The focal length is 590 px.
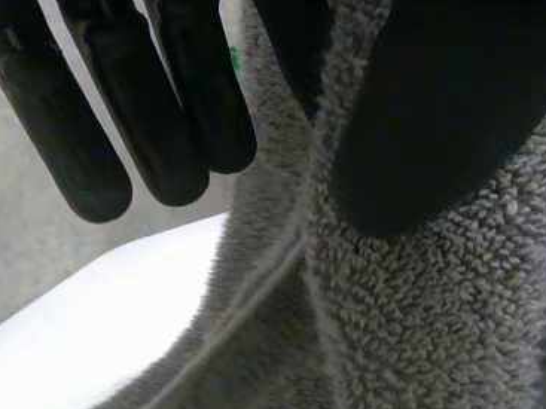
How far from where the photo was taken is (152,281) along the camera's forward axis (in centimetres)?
66.4

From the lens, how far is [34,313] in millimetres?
692

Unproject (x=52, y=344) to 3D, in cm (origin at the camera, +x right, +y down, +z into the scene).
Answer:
(-22.1, 14.0, 57.5)

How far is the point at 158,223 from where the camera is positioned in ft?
3.332

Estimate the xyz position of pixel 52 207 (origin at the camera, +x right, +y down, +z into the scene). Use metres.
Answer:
(-0.313, 0.004, 0.822)

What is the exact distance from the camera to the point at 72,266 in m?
0.823

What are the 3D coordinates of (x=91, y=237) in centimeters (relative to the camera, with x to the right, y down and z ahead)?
(-27.4, 4.9, 87.4)

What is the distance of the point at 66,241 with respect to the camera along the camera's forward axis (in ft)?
2.706

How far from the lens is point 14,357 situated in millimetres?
566

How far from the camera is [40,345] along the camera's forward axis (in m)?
0.584

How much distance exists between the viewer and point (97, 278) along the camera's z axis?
0.744 m

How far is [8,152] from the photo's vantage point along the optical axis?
0.775 m
